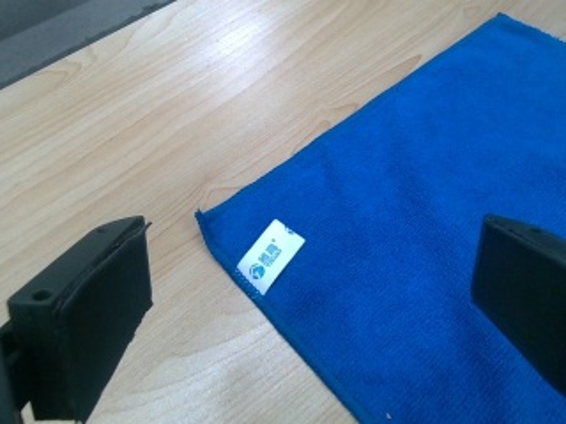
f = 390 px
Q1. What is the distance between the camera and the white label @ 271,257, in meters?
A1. 0.202 m.

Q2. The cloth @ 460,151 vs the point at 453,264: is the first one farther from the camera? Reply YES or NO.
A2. YES.

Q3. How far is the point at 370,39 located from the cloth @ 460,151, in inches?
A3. 4.6 in.

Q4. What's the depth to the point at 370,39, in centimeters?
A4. 29.5 cm.

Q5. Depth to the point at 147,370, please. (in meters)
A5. 0.175 m.

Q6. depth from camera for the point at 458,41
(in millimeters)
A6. 292 mm.

